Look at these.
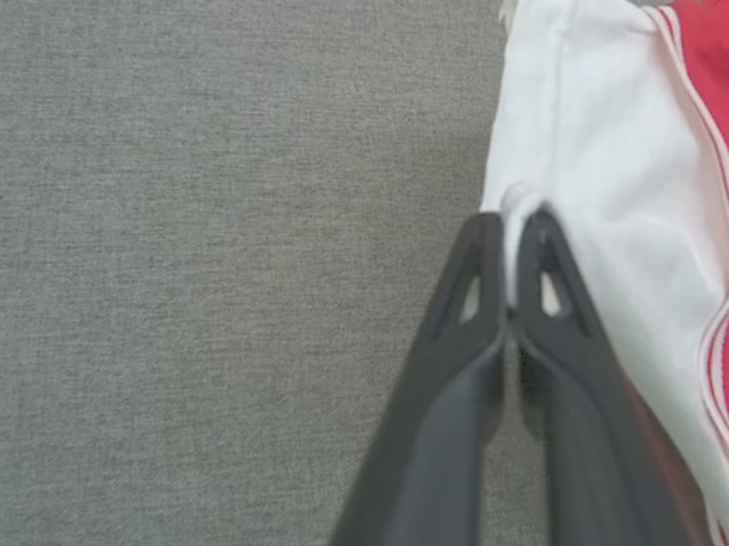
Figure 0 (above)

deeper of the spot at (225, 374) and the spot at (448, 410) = spot at (225, 374)
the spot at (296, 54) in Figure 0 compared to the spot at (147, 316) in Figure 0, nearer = spot at (147, 316) in Figure 0
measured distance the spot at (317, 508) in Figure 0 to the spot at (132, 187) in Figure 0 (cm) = 11.2
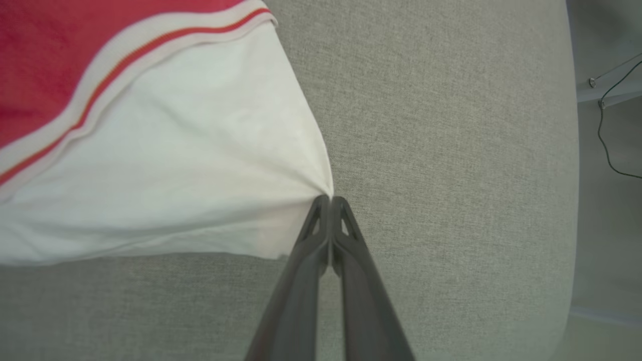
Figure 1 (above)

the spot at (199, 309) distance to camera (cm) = 12.2
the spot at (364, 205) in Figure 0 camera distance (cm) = 23.1
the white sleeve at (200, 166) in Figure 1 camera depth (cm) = 12.4
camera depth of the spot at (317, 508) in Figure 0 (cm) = 20.5
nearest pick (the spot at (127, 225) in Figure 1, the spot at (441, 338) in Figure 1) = spot at (127, 225) in Figure 1
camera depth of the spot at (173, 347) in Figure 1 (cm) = 11.9
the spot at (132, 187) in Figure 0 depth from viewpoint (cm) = 22.7
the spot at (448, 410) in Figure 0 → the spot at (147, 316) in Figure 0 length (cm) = 16.0
